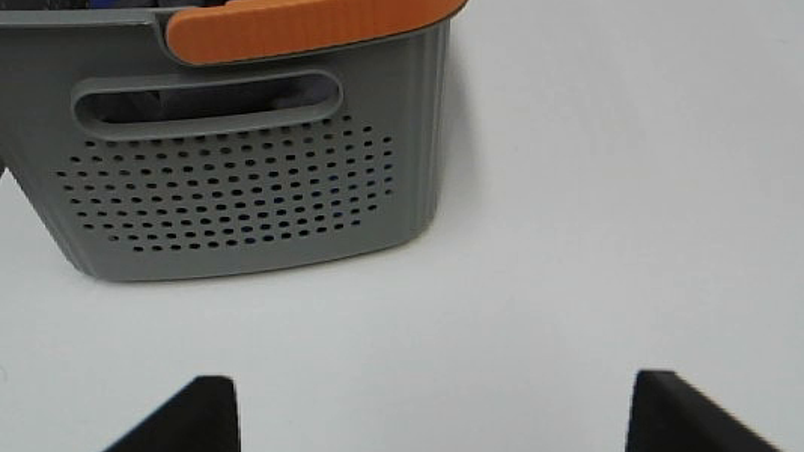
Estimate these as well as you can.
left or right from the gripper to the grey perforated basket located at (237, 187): left
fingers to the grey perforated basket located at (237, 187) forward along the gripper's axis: 27.3 cm
